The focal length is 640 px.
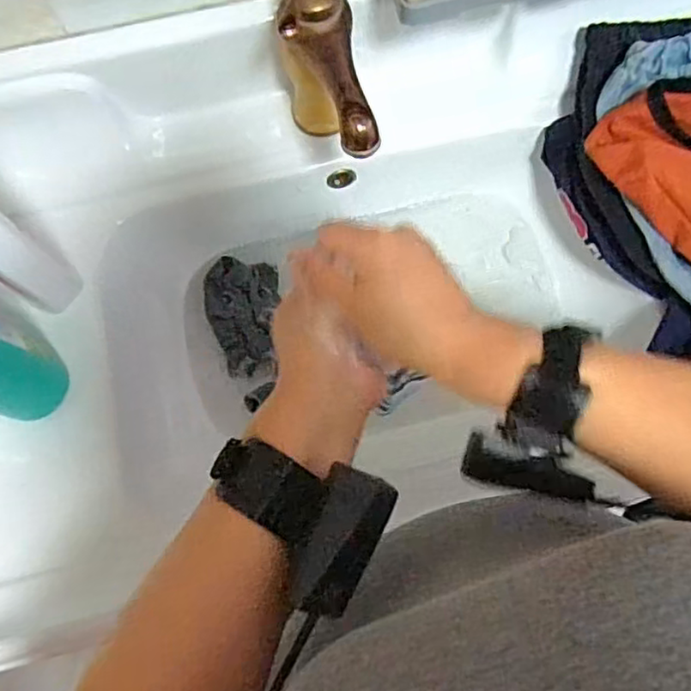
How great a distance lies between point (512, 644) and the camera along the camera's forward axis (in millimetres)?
222

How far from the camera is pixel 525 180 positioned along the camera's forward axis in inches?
27.55

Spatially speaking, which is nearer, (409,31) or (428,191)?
(409,31)

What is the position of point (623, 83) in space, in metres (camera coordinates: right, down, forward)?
(0.250, -0.235, 0.558)

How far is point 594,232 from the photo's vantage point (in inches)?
23.48

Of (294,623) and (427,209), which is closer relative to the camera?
(294,623)

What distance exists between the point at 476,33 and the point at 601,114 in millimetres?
157

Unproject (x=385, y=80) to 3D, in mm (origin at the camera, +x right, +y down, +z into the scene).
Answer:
(42, -276, 650)

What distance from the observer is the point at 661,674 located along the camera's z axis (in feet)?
0.659

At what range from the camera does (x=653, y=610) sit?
0.218m

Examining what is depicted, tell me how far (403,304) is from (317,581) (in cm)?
14.9

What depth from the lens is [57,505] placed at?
0.643m

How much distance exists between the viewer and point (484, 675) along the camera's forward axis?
0.703ft

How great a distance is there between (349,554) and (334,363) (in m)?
0.104

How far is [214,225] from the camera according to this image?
654mm

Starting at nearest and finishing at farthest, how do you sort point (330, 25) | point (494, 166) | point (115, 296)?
point (330, 25) → point (115, 296) → point (494, 166)

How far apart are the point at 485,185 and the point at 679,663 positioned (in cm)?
58.2

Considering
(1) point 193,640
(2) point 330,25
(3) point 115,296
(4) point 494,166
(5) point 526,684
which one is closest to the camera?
(5) point 526,684

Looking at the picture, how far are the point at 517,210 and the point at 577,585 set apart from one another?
1.777 ft

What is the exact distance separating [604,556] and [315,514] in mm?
137

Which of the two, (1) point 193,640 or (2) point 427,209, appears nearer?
(1) point 193,640

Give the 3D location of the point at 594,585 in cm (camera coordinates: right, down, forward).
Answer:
(8.9, 8.5, 23.4)

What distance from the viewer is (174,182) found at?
2.072ft
